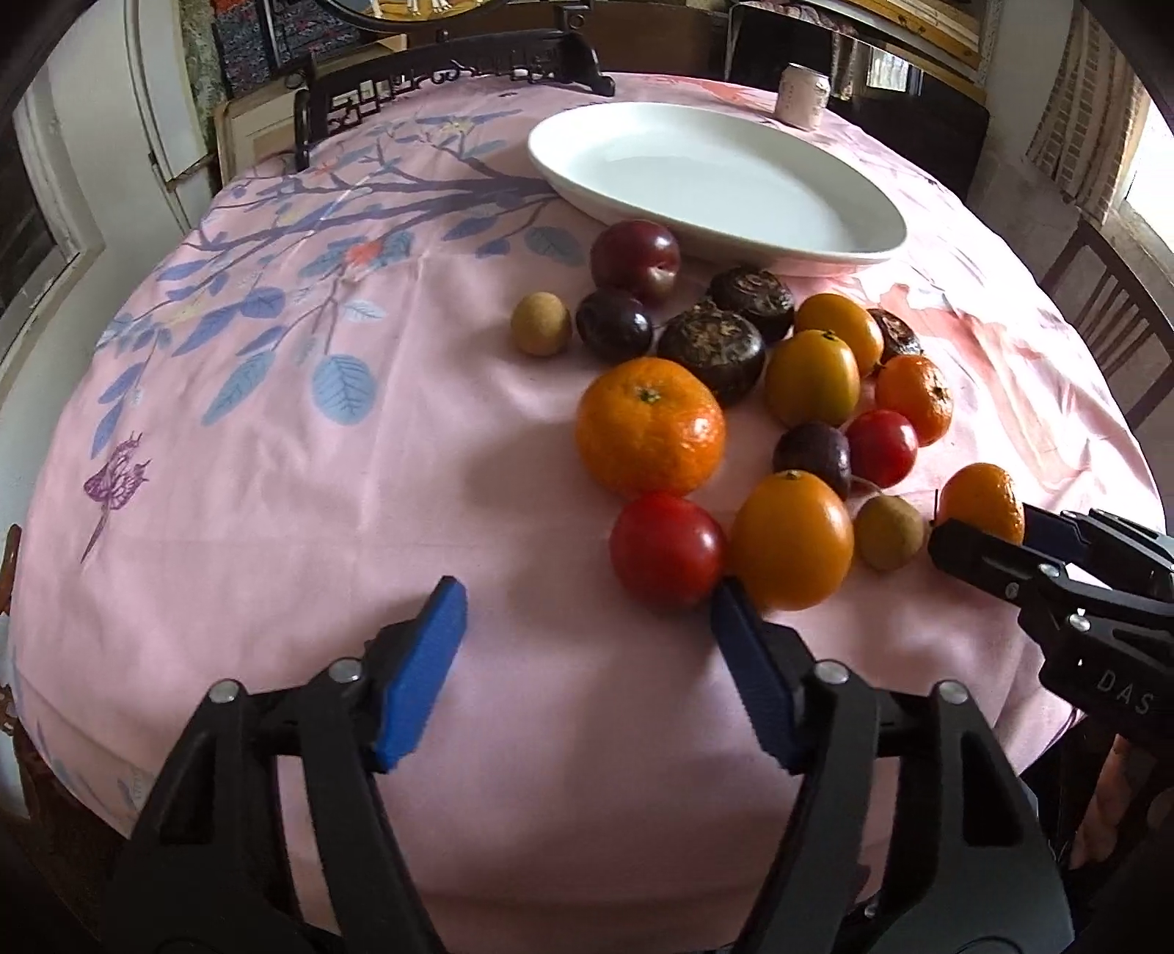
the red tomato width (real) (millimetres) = 30
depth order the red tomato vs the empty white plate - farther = empty white plate
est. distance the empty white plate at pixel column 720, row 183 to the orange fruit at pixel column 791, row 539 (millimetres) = 266
